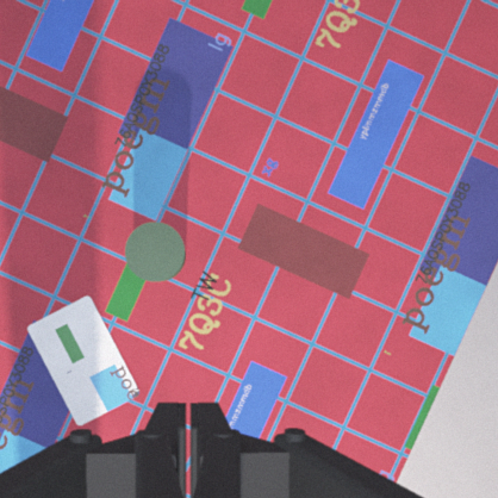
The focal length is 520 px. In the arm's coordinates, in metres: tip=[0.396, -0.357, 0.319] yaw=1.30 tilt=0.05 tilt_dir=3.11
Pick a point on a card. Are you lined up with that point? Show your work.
Card: pixel (83, 360)
Where the gripper would land: (191, 336)
Gap right in the image: about -0.082 m
Gap up in the image: about -0.018 m
Image right, in the arm's axes = (cos(yaw), sin(yaw)) = (cos(1.30), sin(1.30)) = (0.267, 0.964)
Image up, in the arm's axes = (-sin(yaw), cos(yaw)) = (-0.964, 0.267)
Move = gap right * image right + gap up * image up = -0.082 * (0.267, 0.964) + (-0.018) * (-0.964, 0.267) = (-0.005, -0.084) m
Goal = tip + move = (0.396, -0.357) + (-0.005, -0.084) = (0.391, -0.441) m
Distance to move = sqrt((-0.005)^2 + (-0.084)^2) = 0.084 m
Lined up (within 0.02 m)? 0.084 >= 0.02, so no
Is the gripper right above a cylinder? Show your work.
Cylinder: pixel (155, 251)
Where the gripper would land: (191, 336)
Gap right in the image: about -0.023 m
Gap up in the image: about 0.062 m
Image right, in the arm's axes = (cos(yaw), sin(yaw)) = (cos(1.30), sin(1.30)) = (0.267, 0.964)
Image up, in the arm's axes = (-sin(yaw), cos(yaw)) = (-0.964, 0.267)
Move = gap right * image right + gap up * image up = -0.023 * (0.267, 0.964) + 0.062 * (-0.964, 0.267) = (-0.066, -0.006) m
Goal = tip + move = (0.396, -0.357) + (-0.066, -0.006) = (0.330, -0.363) m
Distance to move = sqrt((-0.066)^2 + (-0.006)^2) = 0.066 m
Lined up (within 0.02 m)? 0.066 >= 0.02, so no
